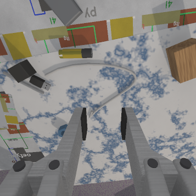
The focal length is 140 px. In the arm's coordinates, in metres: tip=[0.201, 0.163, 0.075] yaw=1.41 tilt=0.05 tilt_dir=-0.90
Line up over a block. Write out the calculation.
Block: pixel (187, 60)
Where the gripper would land: (106, 70)
Error right in the image ~ 0.114 m
Error up in the image ~ 0.026 m
Image right, in the arm's axes = (cos(yaw), sin(yaw)) = (cos(1.41), sin(1.41)) = (0.160, 0.987)
Image up, in the arm's axes = (-sin(yaw), cos(yaw)) = (-0.987, 0.160)
Move = error right * image right + error up * image up = 0.114 * (0.160, 0.987) + 0.026 * (-0.987, 0.160) = (-0.007, 0.117) m
Target = tip + move = (0.201, 0.163) + (-0.007, 0.117) = (0.194, 0.280) m
Distance to move = sqrt((-0.007)**2 + 0.117**2) = 0.117 m
Lined up to begin with (within 0.02 m)? 0.117 >= 0.02, so no
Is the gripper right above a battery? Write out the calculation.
Battery: pixel (76, 53)
Where the gripper would land: (106, 70)
Error right in the image ~ -0.045 m
Error up in the image ~ 0.029 m
Image right, in the arm's axes = (cos(yaw), sin(yaw)) = (cos(1.41), sin(1.41)) = (0.160, 0.987)
Image up, in the arm's axes = (-sin(yaw), cos(yaw)) = (-0.987, 0.160)
Move = error right * image right + error up * image up = -0.045 * (0.160, 0.987) + 0.029 * (-0.987, 0.160) = (-0.036, -0.040) m
Target = tip + move = (0.201, 0.163) + (-0.036, -0.040) = (0.165, 0.123) m
Distance to move = sqrt((-0.036)**2 + (-0.040)**2) = 0.054 m
Lined up (within 0.02 m)? 0.054 >= 0.02, so no
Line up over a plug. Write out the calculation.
Plug: pixel (39, 82)
Where the gripper would land: (106, 70)
Error right in the image ~ -0.114 m
Error up in the image ~ -0.022 m
Image right, in the arm's axes = (cos(yaw), sin(yaw)) = (cos(1.41), sin(1.41)) = (0.160, 0.987)
Image up, in the arm's axes = (-sin(yaw), cos(yaw)) = (-0.987, 0.160)
Move = error right * image right + error up * image up = -0.114 * (0.160, 0.987) + (-0.022) * (-0.987, 0.160) = (0.003, -0.116) m
Target = tip + move = (0.201, 0.163) + (0.003, -0.116) = (0.204, 0.047) m
Distance to move = sqrt(0.003**2 + (-0.116)**2) = 0.116 m
Lined up to begin with (within 0.02 m)? 0.116 >= 0.02, so no
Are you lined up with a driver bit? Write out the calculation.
Driver bit: pixel (24, 83)
Where the gripper would land: (106, 70)
Error right in the image ~ -0.143 m
Error up in the image ~ -0.025 m
Image right, in the arm's axes = (cos(yaw), sin(yaw)) = (cos(1.41), sin(1.41)) = (0.160, 0.987)
Image up, in the arm's axes = (-sin(yaw), cos(yaw)) = (-0.987, 0.160)
Move = error right * image right + error up * image up = -0.143 * (0.160, 0.987) + (-0.025) * (-0.987, 0.160) = (0.002, -0.145) m
Target = tip + move = (0.201, 0.163) + (0.002, -0.145) = (0.203, 0.018) m
Distance to move = sqrt(0.002**2 + (-0.145)**2) = 0.145 m
Lined up (within 0.02 m)? 0.145 >= 0.02, so no
